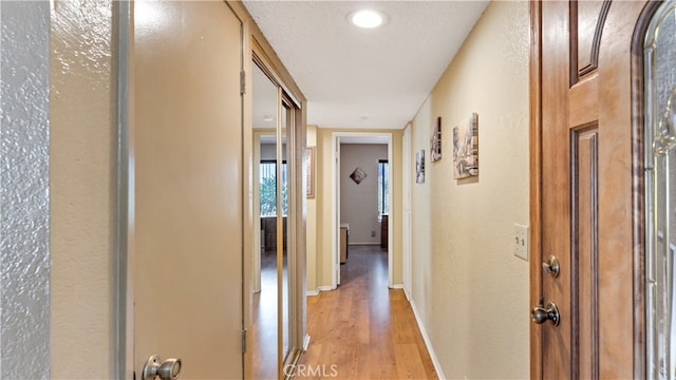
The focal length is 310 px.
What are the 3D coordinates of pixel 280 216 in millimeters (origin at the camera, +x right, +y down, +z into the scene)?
(-396, 185, 2150)

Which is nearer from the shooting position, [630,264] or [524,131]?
[630,264]

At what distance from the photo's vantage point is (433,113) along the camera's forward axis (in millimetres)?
2559

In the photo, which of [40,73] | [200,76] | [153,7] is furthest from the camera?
[200,76]

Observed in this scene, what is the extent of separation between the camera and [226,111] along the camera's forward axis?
1.23m

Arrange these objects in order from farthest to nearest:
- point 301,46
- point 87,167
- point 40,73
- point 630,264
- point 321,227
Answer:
point 321,227 > point 301,46 > point 630,264 > point 87,167 > point 40,73

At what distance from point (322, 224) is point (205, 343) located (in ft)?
10.0

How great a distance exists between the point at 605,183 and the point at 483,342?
1070 mm

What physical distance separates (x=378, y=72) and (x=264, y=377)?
2103 mm

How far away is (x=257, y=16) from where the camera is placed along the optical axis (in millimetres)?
1497

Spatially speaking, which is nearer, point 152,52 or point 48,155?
point 48,155

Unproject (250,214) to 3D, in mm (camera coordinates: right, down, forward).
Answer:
(-402, 114, 1441)

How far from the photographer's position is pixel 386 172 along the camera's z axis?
7.64 m

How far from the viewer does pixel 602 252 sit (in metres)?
0.75

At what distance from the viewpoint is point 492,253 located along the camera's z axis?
1396mm

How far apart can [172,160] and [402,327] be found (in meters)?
2.85

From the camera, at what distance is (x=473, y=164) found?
1575 millimetres

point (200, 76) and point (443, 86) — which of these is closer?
point (200, 76)

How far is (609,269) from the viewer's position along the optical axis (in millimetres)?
723

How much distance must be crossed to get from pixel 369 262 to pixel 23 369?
561 centimetres

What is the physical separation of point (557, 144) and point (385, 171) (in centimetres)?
673

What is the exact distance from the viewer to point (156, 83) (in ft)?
2.65

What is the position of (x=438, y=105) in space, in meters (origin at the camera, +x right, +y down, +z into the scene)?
(0.76, -0.64, 2.37)
